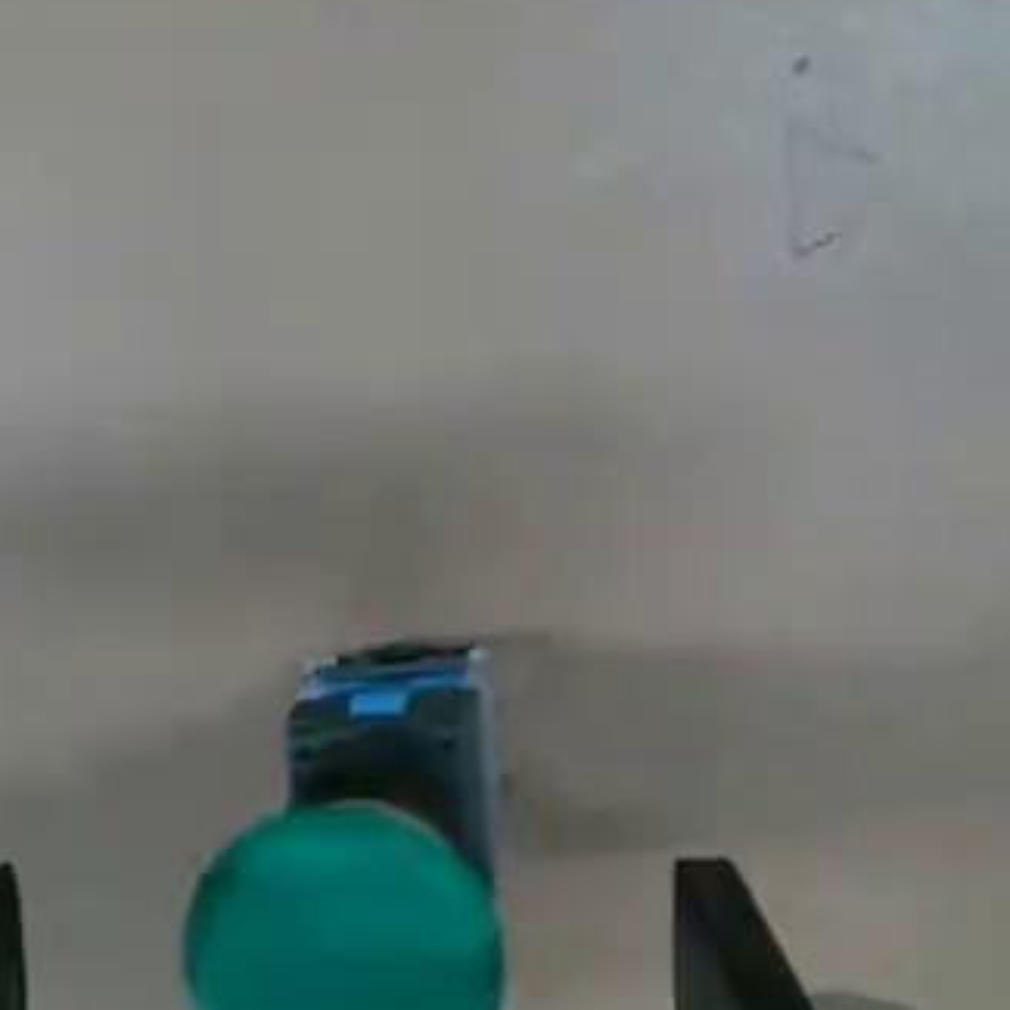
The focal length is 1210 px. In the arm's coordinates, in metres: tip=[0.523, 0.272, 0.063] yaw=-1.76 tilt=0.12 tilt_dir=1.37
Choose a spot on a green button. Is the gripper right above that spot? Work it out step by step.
Green button: at (343, 946)
Going straight down, the gripper lands at: (357, 877)
Offset right in the image ≈ 0.001 m
Offset up in the image ≈ 0.000 m
Image right, in the arm's axes = (cos(yaw), sin(yaw)) = (cos(-1.76), sin(-1.76)) = (-0.188, -0.982)
Image up, in the arm's axes = (-sin(yaw), cos(yaw)) = (0.982, -0.188)
Move = offset right × image right + offset up × image up = 0.001 × (-0.188, -0.982) + 0.000 × (0.982, -0.188) = (0.000, -0.001) m
Target = tip + move = (0.523, 0.272) + (0.000, -0.001) = (0.523, 0.271) m
Distance to move = √(0.000² + (-0.001)²) = 0.001 m
Lined up (within 0.02 m)? 0.001 < 0.02, so yes
